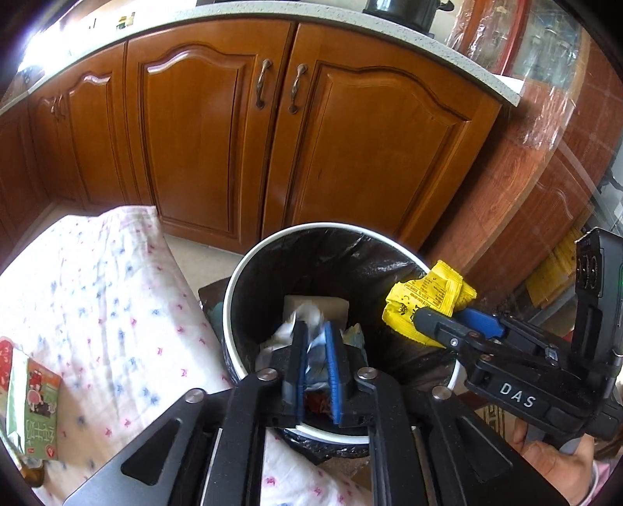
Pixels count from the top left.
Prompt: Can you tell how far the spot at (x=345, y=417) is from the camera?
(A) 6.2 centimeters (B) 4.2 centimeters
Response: A

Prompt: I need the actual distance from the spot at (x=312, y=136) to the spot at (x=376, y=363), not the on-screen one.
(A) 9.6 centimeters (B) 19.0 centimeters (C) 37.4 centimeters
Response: C

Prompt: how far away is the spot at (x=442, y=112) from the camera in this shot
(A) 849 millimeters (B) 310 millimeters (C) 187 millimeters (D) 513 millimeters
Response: B

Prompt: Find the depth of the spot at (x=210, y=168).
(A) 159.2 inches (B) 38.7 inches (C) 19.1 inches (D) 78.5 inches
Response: C

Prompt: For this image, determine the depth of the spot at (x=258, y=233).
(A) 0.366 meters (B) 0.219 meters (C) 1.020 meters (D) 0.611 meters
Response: D

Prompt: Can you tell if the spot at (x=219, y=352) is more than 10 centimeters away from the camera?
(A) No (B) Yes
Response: B

